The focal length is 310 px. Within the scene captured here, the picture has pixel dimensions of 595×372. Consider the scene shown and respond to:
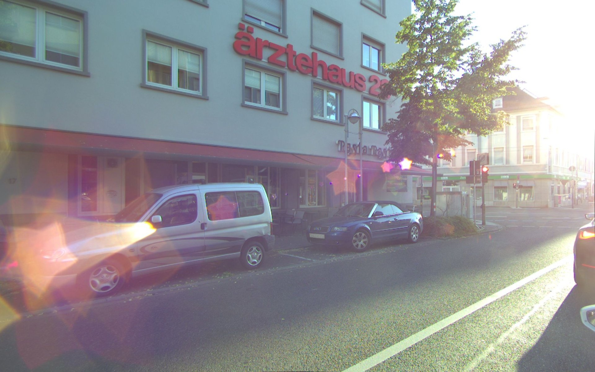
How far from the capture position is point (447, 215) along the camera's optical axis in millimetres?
12214

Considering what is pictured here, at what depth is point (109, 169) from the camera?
887cm

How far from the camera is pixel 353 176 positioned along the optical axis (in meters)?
18.9

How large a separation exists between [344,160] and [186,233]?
948 centimetres

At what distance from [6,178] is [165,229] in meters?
5.33

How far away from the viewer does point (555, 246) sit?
8534mm

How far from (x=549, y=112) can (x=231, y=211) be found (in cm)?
4517

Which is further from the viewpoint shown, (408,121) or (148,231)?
(408,121)

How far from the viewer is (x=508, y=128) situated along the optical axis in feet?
122

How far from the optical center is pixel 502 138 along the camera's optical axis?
3737 cm

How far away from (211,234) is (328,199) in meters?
8.76

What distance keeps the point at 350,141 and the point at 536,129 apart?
3313cm

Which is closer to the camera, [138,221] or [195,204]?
[138,221]

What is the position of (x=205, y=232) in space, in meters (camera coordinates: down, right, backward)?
(0.80, -1.78, -5.73)

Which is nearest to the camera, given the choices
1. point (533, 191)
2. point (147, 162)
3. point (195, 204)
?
point (195, 204)

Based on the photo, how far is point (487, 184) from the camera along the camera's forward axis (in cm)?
3802

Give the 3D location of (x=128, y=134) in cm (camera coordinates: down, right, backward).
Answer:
(-153, -504, -899)

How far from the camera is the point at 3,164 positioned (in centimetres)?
733

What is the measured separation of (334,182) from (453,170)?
104ft

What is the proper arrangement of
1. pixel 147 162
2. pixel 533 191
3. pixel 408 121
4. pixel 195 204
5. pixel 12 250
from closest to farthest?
pixel 195 204
pixel 12 250
pixel 147 162
pixel 408 121
pixel 533 191

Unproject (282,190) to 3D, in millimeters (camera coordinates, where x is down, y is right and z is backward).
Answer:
(72, -703, -12444)

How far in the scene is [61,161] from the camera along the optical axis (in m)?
8.02

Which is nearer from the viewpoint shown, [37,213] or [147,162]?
[37,213]
